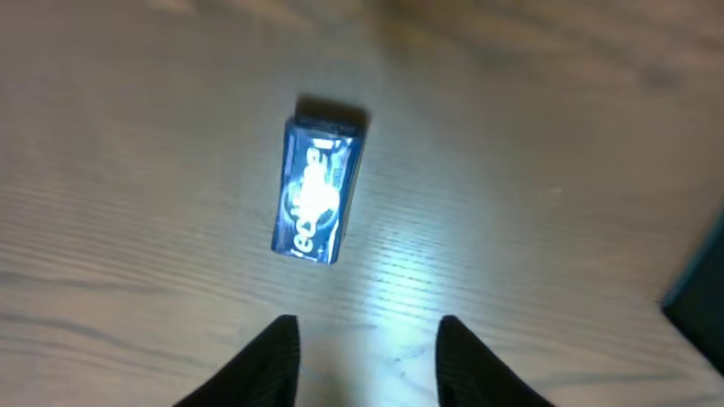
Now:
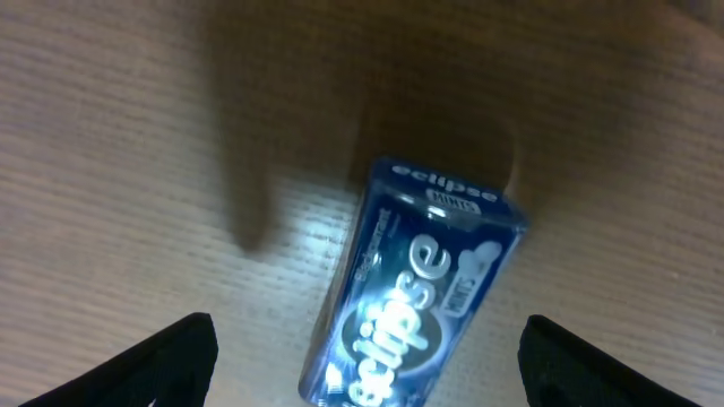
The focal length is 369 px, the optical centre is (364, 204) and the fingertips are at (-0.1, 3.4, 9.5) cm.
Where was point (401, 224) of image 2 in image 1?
[300, 142]
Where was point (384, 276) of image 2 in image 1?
[298, 171]
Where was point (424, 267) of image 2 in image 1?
[315, 164]
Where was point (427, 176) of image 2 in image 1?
[316, 121]
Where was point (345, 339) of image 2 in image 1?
[286, 209]
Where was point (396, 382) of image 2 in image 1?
[317, 233]
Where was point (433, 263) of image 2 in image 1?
[319, 162]
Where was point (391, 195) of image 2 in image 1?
[294, 129]
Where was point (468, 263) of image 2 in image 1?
[336, 160]
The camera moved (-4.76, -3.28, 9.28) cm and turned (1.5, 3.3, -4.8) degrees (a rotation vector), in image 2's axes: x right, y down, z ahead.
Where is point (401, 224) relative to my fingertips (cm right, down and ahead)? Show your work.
Same point in image 1: (300, 142)
Lens distortion: small
Without the rotation = (300, 142) rotated by (-1.5, -3.3, 4.8) degrees = (283, 145)
Shift in x = 283 - 401 = -118 px
Pixels from centre = 283 - 364 = -81 px
Depth = (focal length × move right - pixels from centre × move ahead) / shift = (369 × (-4.76) - (-81) × 9.28) / (-118) = (-1756.44 - (-751.68)) / (-118) = -1004.76 / (-118) = 8.5 cm
Right of the camera = (x - centre x) × depth / focal length = (401 - 364) × 8.5 / 369 = 0.9 cm
Down from the camera = (y - centre y) × depth / focal length = (224 - 204) × 8.5 / 369 = 0.5 cm
Offset = (right, down, depth) - fingertips = (0.9, 0.5, 8.5) - (-0.1, 3.4, 9.5) = (1.0, -2.9, -1.0) cm
Between the fingers? no
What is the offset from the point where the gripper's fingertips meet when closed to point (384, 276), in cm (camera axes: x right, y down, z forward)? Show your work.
Same point in image 1: (298, 171)
Lens distortion: small
Without the rotation = (298, 171) rotated by (-1.5, -3.3, 4.8) degrees = (279, 174)
Shift in x = 279 - 384 = -105 px
Pixels from centre = 279 - 364 = -85 px
Depth = (focal length × move right - pixels from centre × move ahead) / shift = (369 × (-4.76) - (-85) × 9.28) / (-105) = (-1756.44 - (-788.8)) / (-105) = -967.64 / (-105) = 9.2 cm
Right of the camera = (x - centre x) × depth / focal length = (384 - 364) × 9.2 / 369 = 0.5 cm
Down from the camera = (y - centre y) × depth / focal length = (276 - 204) × 9.2 / 369 = 1.8 cm
Offset = (right, down, depth) - fingertips = (0.5, 1.8, 9.2) - (-0.1, 3.4, 9.5) = (0.6, -1.6, -0.3) cm
Between the fingers? maybe
